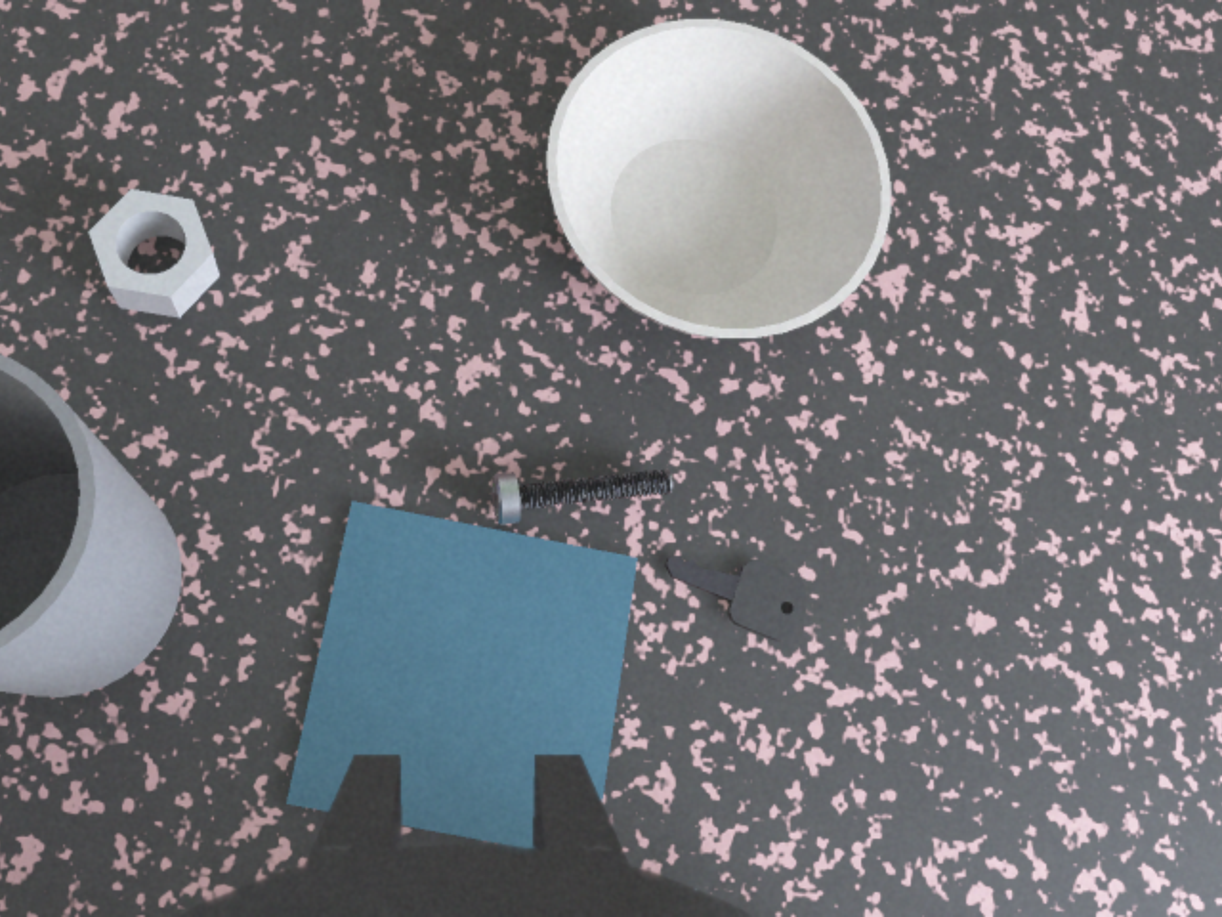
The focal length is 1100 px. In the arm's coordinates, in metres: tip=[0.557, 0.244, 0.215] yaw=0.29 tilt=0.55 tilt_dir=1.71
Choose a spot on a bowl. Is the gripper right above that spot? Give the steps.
Bowl: pixel (718, 178)
Spot straight below the gripper: (409, 763)
Offset right in the image ≈ 0.100 m
Offset up in the image ≈ 0.187 m
Image right, in the arm's axes = (cos(yaw), sin(yaw)) = (cos(0.29), sin(0.29)) = (0.958, 0.286)
Image up, in the arm's axes = (-sin(yaw), cos(yaw)) = (-0.286, 0.958)
Move = offset right · image right + offset up · image up = 0.100 · (0.958, 0.286) + 0.187 · (-0.286, 0.958) = (0.042, 0.208) m
Target = tip + move = (0.557, 0.244) + (0.042, 0.208) = (0.599, 0.452) m
Distance to move = √(0.042² + 0.208²) = 0.212 m
Lined up (within 0.02 m)? 0.212 ≥ 0.02, so no
